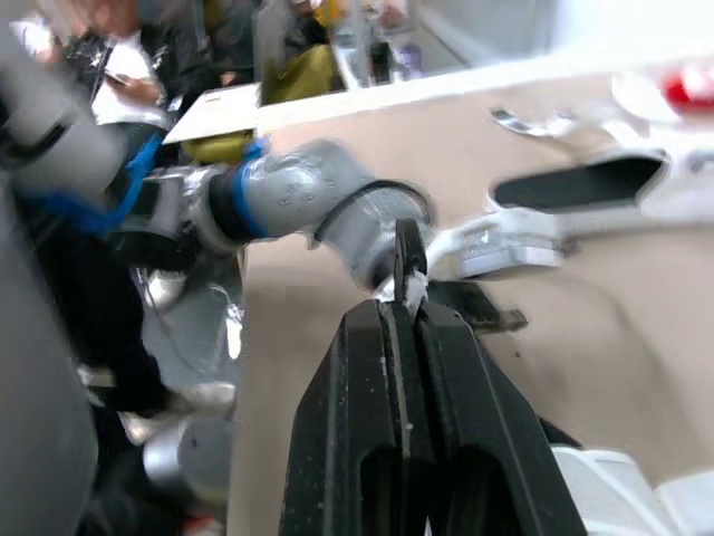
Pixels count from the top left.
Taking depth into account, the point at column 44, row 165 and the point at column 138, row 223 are 68 millimetres apart.
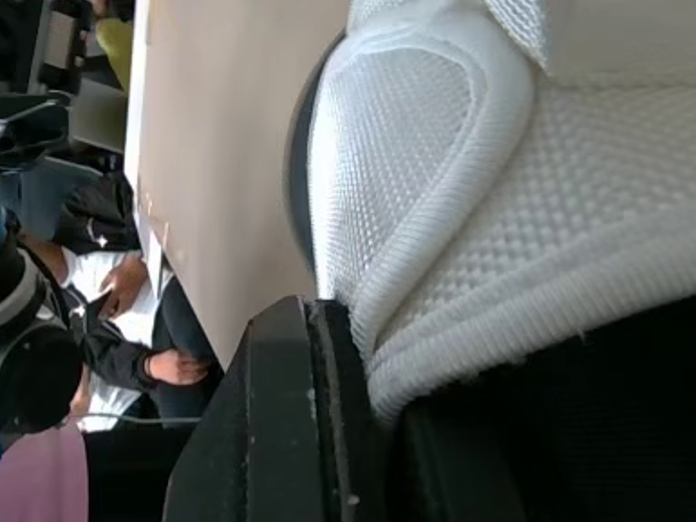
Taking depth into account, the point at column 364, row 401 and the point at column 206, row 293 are 339 millimetres apart.
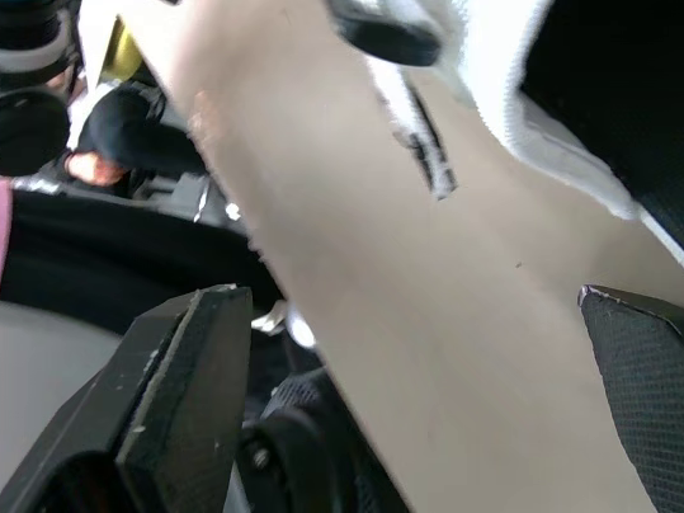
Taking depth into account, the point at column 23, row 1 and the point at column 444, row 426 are 267 millimetres apart.
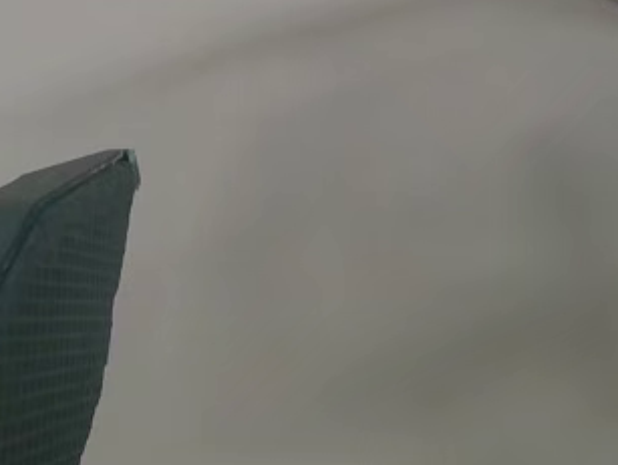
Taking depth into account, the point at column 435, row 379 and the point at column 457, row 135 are 47 millimetres apart.
